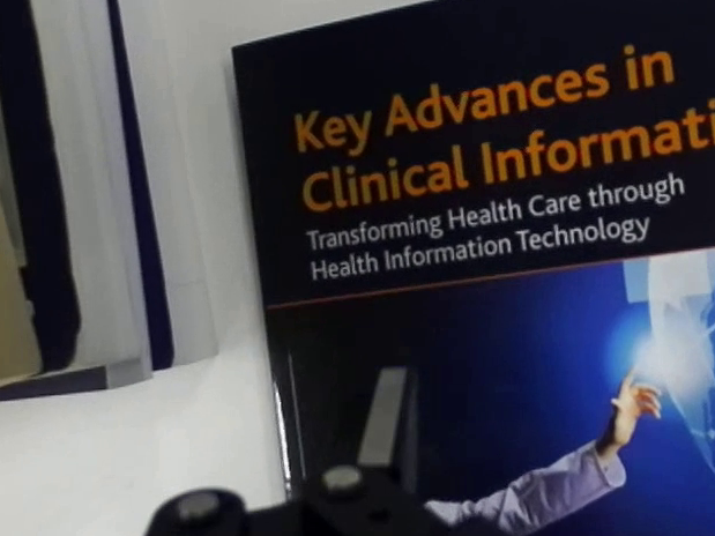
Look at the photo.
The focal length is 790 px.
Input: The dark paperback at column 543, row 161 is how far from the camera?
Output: By my estimate, the dark paperback at column 543, row 161 is 19.8 cm from the camera.
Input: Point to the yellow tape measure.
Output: This image doesn't seem to have a yellow tape measure in it.
